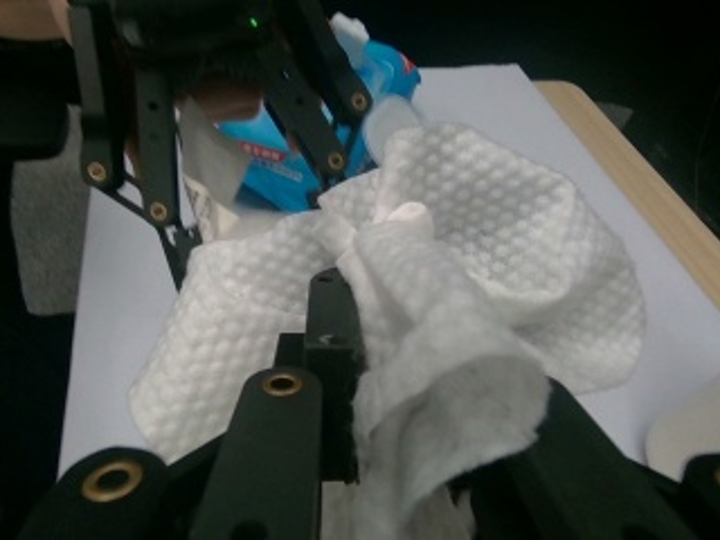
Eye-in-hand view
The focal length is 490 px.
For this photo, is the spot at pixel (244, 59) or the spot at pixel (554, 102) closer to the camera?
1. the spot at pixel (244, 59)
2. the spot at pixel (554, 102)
1
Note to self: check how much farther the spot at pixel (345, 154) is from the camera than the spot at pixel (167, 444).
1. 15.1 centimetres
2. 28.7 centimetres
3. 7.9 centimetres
3
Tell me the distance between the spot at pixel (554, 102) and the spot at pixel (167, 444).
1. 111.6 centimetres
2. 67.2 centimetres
2
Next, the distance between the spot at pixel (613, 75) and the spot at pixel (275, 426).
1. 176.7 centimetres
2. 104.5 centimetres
1
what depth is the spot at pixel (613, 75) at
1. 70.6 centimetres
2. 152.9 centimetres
2
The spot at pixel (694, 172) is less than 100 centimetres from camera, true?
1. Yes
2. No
2
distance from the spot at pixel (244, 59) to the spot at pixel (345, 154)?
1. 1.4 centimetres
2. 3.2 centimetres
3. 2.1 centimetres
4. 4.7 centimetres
4
